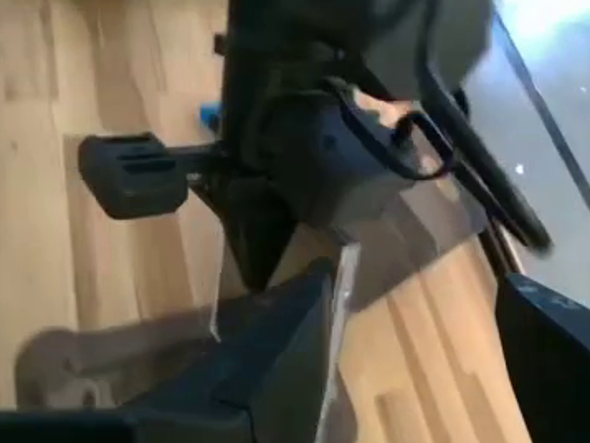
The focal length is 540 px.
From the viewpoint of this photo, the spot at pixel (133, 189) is 234 mm away.
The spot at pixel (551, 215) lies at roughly 1845 mm from the camera.
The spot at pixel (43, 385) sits 415 mm from the camera.
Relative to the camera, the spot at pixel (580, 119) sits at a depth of 2172 mm.
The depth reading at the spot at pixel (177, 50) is 603 mm.
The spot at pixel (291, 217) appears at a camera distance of 283 mm.
